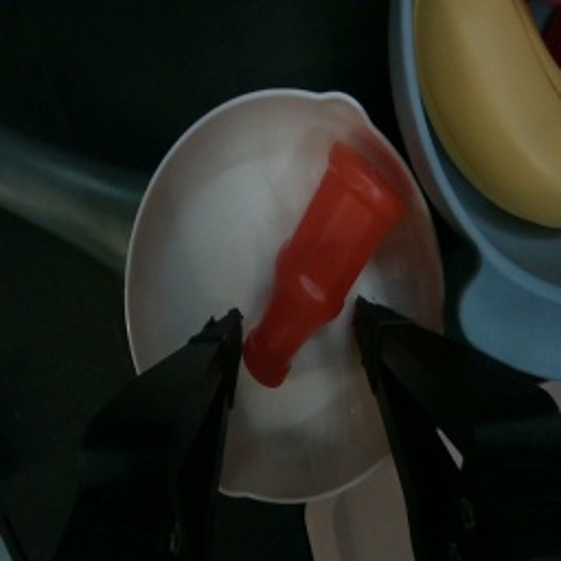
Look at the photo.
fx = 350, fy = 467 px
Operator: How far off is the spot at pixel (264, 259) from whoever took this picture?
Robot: It's about 14.8cm away.
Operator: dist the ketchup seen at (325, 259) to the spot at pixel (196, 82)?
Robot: It comes to 8.2cm.
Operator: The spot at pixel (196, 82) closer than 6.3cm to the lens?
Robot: No.
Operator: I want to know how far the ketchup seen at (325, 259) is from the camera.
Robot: 12.6cm, roughly.
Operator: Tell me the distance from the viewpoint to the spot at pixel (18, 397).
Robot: That's 18.1cm.
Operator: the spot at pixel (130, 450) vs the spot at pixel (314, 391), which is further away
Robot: That's the spot at pixel (314, 391).
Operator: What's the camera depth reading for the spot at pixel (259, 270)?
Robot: Somewhere near 14.9cm.
